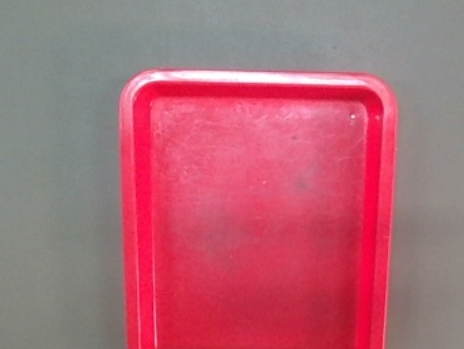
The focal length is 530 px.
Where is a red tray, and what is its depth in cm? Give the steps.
Pixel: (259, 173)
Edges: (123, 232), (388, 236)
Apparent span = √((388 − 123)² + (236 − 232)²) = 265 px
Real span ≈ 26.1 cm
Distance = focal length × real span / apparent span = 530 × 26.1 / 265 = 52.2 cm
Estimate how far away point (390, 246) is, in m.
0.521
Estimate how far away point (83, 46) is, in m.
0.514
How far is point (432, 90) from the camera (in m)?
0.524
